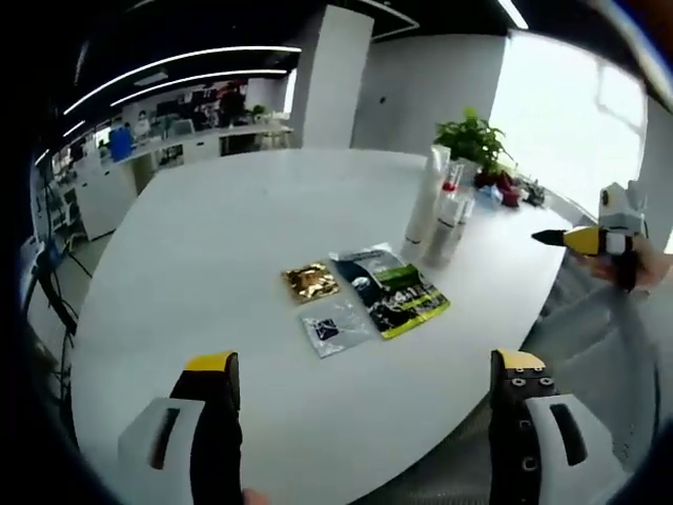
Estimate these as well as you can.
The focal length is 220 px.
Q: Quick check: how far is pixel (307,367) from pixel (200,310), in inches?
A: Pixel (200,310) lies at a distance from pixel (307,367) of about 5.9 inches.
Q: What's the camera depth reading for pixel (385,83), in inches?
A: Pixel (385,83) lies at roughly 98.1 inches from the camera.
Q: At what distance from the camera does pixel (307,367) appear, in inches?
A: The range from the camera to pixel (307,367) is 7.6 inches.
Q: How much more depth does the white table seen at (210,253) have than pixel (374,387), in inches?
A: The front-to-back separation from pixel (374,387) back to the white table seen at (210,253) is 4.4 inches.
Q: What's the distance between pixel (271,101) and the white table seen at (210,253), in inches?
A: Straight-line distance, pixel (271,101) to the white table seen at (210,253): 239.9 inches.
